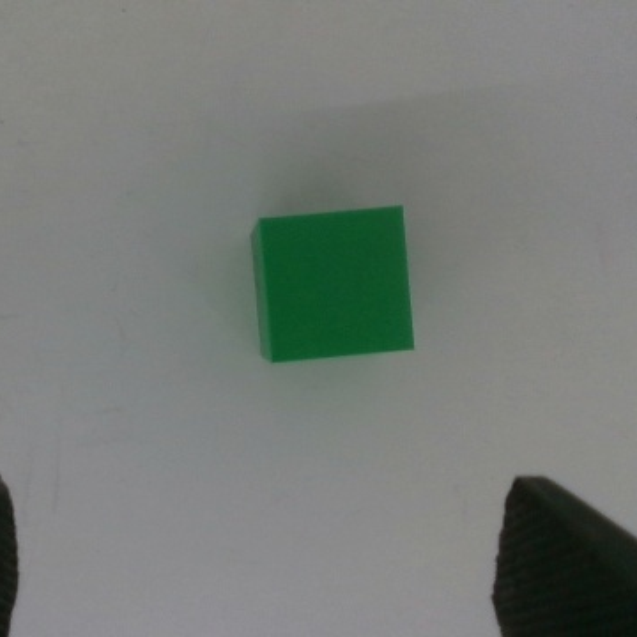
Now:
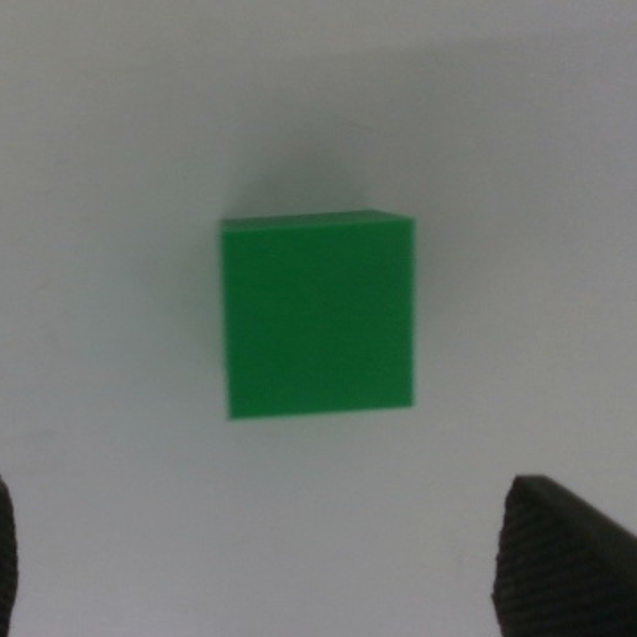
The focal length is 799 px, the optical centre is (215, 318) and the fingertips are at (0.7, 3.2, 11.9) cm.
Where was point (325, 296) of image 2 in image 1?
[341, 264]
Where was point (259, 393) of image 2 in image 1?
[293, 340]
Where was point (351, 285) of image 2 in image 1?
[360, 255]
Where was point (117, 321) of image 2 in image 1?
[173, 314]
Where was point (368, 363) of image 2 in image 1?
[378, 316]
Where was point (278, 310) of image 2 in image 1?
[306, 275]
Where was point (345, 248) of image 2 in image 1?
[354, 228]
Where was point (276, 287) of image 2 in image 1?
[304, 258]
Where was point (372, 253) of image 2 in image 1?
[374, 231]
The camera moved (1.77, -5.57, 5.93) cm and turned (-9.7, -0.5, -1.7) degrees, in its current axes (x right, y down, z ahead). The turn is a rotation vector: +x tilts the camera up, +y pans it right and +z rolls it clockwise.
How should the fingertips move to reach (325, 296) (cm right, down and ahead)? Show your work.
Same point in image 1: (341, 264)
Lens distortion: small
Corrected for the turn = (341, 264) rotated by (9.7, 0.5, 1.7) degrees = (355, 129)
Shift in y = 129 - 296 = -167 px
Pixels from centre = 129 - 318 = -189 px
Depth = (focal length · move down - pixels from centre · move ahead) / shift = (799 · (-5.57) - (-189) · 5.93) / (-167) = (-4450.43 - (-1120.77)) / (-167) = -3329.66 / (-167) = 19.9 cm
Right of the camera = (x - centre x) · depth / focal length = (325 - 215) · 19.9 / 799 = 2.7 cm
Down from the camera = (y - centre y) · depth / focal length = (296 - 318) · 19.9 / 799 = -0.5 cm
Offset = (right, down, depth) - fingertips = (2.7, -0.5, 19.9) - (0.7, 3.2, 11.9) = (2.0, -3.7, 8.0) cm
If I closed now, would that point be between the fingertips? no
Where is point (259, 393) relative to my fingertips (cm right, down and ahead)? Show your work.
Same point in image 1: (293, 340)
Lens distortion: small
Corrected for the turn = (293, 340) rotated by (9.7, 0.5, 1.7) degrees = (302, 206)
Shift in y = 206 - 393 = -187 px
Pixels from centre = 206 - 318 = -112 px
Depth = (focal length · move down - pixels from centre · move ahead) / shift = (799 · (-5.57) - (-112) · 5.93) / (-187) = (-4450.43 - (-664.16)) / (-187) = -3786.27 / (-187) = 20.2 cm
Right of the camera = (x - centre x) · depth / focal length = (259 - 215) · 20.2 / 799 = 1.1 cm
Down from the camera = (y - centre y) · depth / focal length = (393 - 318) · 20.2 / 799 = 1.9 cm
Offset = (right, down, depth) - fingertips = (1.1, 1.9, 20.2) - (0.7, 3.2, 11.9) = (0.4, -1.3, 8.3) cm
If I closed now, would that point be between the fingertips? no
